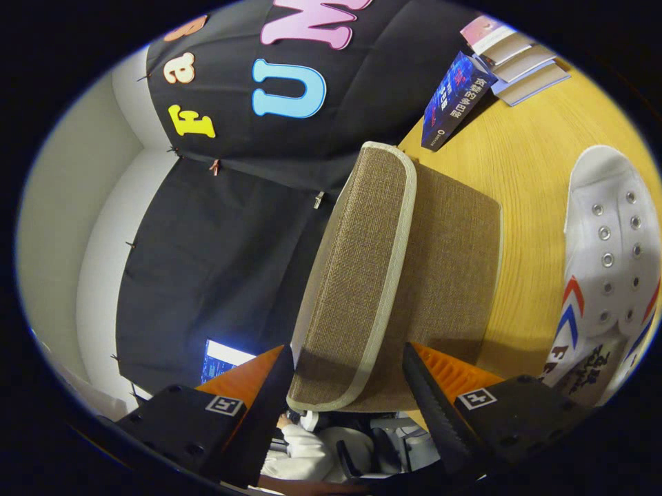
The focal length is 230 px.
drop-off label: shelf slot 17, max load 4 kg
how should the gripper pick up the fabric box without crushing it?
Grip it lightly along a firm edge and lift slowly, since the fabric sides may give under pressure.
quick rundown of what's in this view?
A fabric-covered box sits between the gripper jaws on a wood-grain surface, with a shoe and some books nearby. Behind it is a dark cloth backdrop with large cut-out letters, and part of a person seems to be visible at the bottom edge.
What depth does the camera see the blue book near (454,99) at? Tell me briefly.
Around 261 millimeters.
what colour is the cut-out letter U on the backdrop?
The letter U is light blue with a pale edge.
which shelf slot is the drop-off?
Shelf slot 17
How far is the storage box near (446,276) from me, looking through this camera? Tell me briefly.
It's 172 millimeters away.
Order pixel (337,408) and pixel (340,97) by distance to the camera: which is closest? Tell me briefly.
Pixel (337,408) sits closer.
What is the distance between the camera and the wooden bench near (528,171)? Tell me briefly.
167 millimeters.
